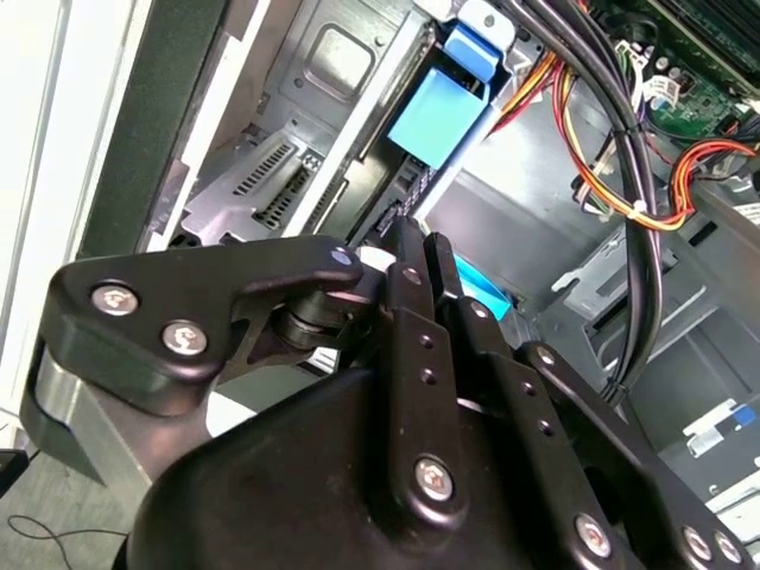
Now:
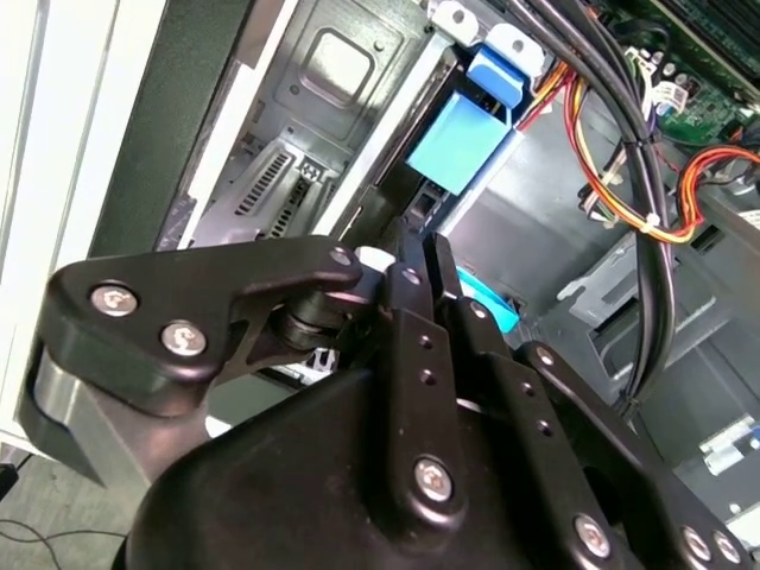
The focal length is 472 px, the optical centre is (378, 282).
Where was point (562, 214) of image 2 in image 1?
[560, 209]
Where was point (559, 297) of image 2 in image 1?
[554, 289]
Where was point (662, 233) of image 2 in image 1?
[649, 219]
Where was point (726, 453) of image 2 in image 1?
[708, 436]
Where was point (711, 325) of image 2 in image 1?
[701, 314]
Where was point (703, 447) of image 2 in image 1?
[686, 430]
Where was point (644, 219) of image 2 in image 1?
[631, 205]
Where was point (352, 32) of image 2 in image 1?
[353, 27]
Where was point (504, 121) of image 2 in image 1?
[481, 98]
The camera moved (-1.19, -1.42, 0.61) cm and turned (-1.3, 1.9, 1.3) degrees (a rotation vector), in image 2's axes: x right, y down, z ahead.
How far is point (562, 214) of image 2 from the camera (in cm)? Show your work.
In image 1: (560, 209)
Lens distortion: small
Without the rotation = (560, 209) rotated by (1.3, -1.9, -1.3) degrees = (541, 195)
Parallax in x = 541 − 562 = -21 px
Pixels from centre = 541 − 378 = 163 px
Depth = (focal length × move right − pixels from centre × move ahead) ÷ parallax = (472 × (-1.19) − 163 × 0.61) ÷ (-21) = (-561.68 − 99.43) ÷ (-21) = -661.11 ÷ (-21) = 31.5 cm
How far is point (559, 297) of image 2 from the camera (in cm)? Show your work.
In image 1: (554, 289)
Lens distortion: small
Without the rotation = (554, 289) rotated by (1.3, -1.9, -1.3) degrees = (536, 274)
Parallax in x = 536 − 559 = -23 px
Pixels from centre = 536 − 378 = 158 px
Depth = (focal length × move right − pixels from centre × move ahead) ÷ parallax = (472 × (-1.19) − 158 × 0.61) ÷ (-23) = (-561.68 − 96.38) ÷ (-23) = -658.06 ÷ (-23) = 28.6 cm
